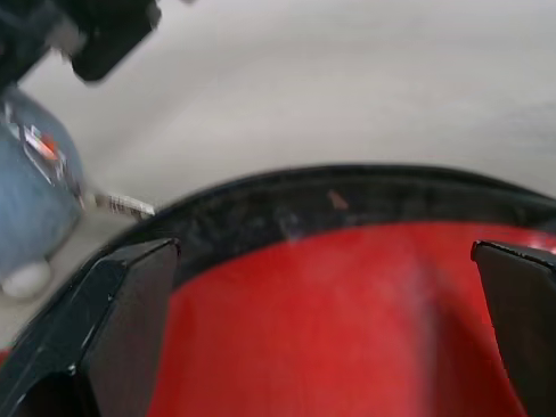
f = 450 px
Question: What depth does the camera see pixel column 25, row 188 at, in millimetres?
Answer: Around 158 millimetres.

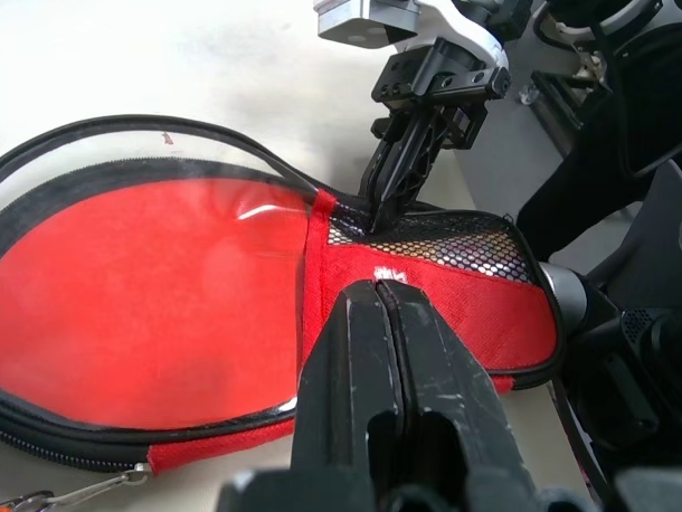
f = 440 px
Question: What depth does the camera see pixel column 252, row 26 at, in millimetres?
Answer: Around 447 millimetres.

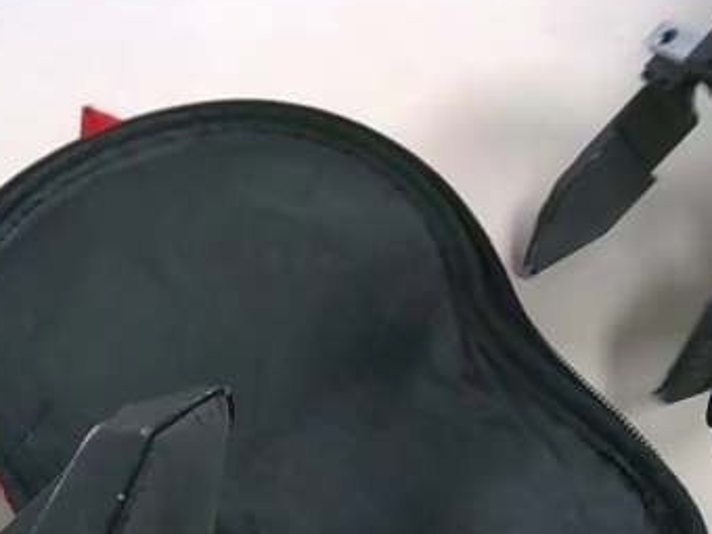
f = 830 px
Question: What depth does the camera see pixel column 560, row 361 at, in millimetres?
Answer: Around 244 millimetres.

